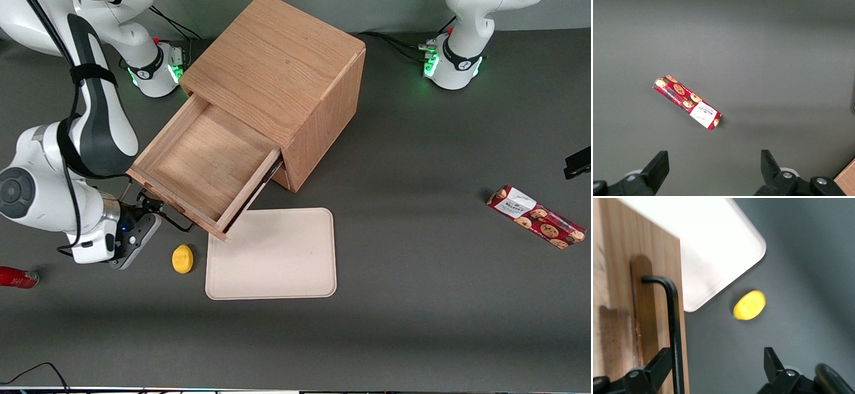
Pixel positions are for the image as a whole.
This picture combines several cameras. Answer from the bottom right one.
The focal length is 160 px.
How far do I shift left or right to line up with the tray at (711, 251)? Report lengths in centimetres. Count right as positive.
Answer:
-2.8
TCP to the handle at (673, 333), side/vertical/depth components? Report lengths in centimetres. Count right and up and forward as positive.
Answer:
[-4.2, 1.7, 0.2]
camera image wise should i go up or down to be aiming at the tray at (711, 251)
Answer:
up
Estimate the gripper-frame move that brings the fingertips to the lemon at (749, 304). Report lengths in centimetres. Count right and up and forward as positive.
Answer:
[6.2, 0.6, 21.5]
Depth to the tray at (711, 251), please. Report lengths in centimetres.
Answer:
40.3
